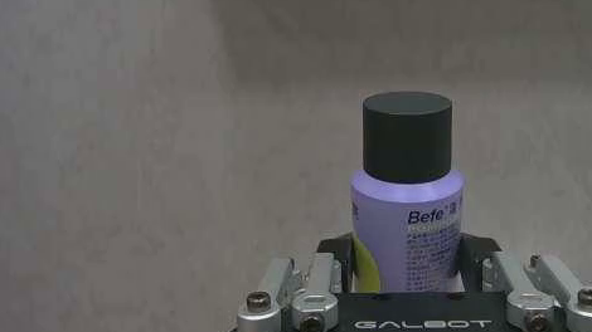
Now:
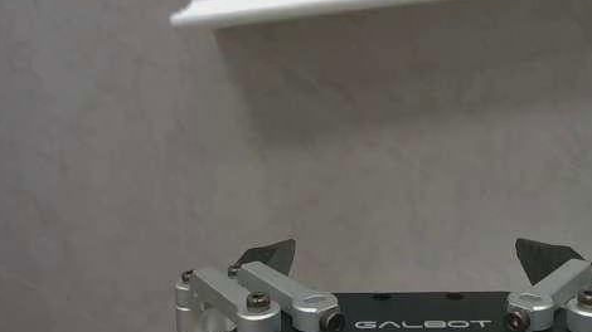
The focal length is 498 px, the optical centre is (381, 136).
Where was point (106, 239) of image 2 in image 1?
[55, 165]
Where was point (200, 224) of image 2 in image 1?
[157, 161]
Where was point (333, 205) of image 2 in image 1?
[297, 159]
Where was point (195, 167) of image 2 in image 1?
[160, 100]
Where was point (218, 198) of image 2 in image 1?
[179, 135]
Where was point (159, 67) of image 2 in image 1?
out of view
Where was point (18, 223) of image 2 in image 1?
out of view
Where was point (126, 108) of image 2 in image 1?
[98, 29]
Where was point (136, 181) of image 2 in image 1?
[97, 107]
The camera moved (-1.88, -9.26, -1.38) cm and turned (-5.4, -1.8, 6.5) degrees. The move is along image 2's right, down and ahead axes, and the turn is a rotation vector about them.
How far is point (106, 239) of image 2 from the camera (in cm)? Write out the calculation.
In image 1: (55, 165)
Lens distortion: small
Without the rotation = (55, 165) rotated by (5.4, 1.8, -6.5) degrees = (81, 153)
Disparity in y = 153 - 239 = -86 px
Pixels from centre = 153 - 136 = 17 px
Depth = (focal length · move down - pixels from centre · move ahead) / disparity = (498 · (-9.26) - 17 · (-1.38)) / (-86) = (-4611.48 - (-23.46)) / (-86) = -4588.02 / (-86) = 53.3 cm
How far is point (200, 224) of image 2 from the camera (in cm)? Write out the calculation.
In image 1: (157, 161)
Lens distortion: small
Without the rotation = (157, 161) rotated by (5.4, 1.8, -6.5) degrees = (178, 138)
Disparity in y = 138 - 224 = -86 px
Pixels from centre = 138 - 136 = 2 px
Depth = (focal length · move down - pixels from centre · move ahead) / disparity = (498 · (-9.26) - 2 · (-1.38)) / (-86) = (-4611.48 - (-2.76)) / (-86) = -4608.72 / (-86) = 53.6 cm
